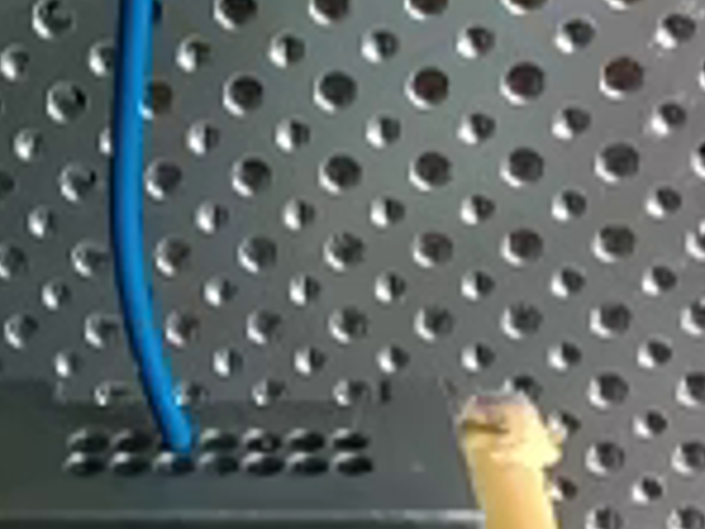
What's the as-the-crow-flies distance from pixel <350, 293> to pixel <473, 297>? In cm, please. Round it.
That's roughly 3 cm.
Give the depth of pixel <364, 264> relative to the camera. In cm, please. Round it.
The camera is 33 cm from pixel <364, 264>.
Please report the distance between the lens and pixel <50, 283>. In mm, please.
Roughly 337 mm from the viewpoint.
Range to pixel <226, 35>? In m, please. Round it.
0.30 m or so.
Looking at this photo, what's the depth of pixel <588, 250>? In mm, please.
About 329 mm from the camera.
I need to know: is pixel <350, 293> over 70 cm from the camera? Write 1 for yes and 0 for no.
0
